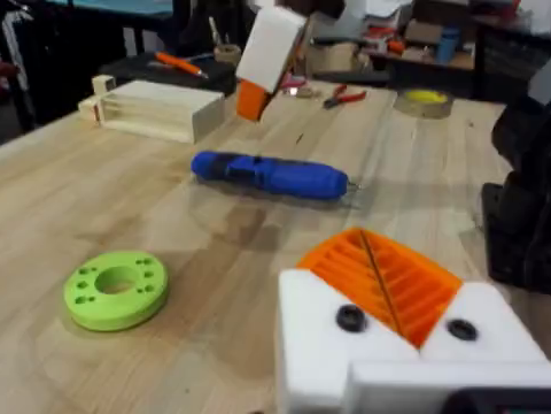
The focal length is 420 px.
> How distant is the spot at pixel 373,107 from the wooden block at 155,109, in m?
They're about 0.424 m apart.
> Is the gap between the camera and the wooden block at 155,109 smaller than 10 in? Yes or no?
No.
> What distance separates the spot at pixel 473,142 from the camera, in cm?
I'd say 71.0 cm.
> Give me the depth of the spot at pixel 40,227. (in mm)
467 mm from the camera.
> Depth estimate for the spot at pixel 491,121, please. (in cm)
That's 79.3 cm.
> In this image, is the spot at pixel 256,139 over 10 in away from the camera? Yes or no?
Yes.
